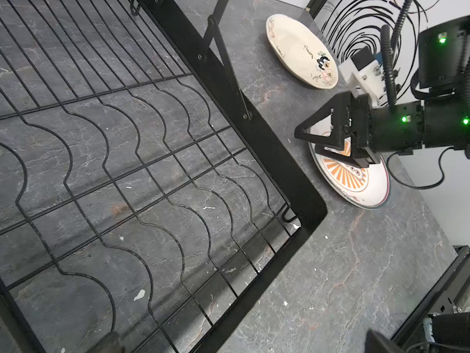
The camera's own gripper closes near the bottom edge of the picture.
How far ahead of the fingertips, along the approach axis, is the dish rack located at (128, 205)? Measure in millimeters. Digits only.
170
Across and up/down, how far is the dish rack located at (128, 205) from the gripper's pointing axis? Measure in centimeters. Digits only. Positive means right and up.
[-11.5, -3.9]
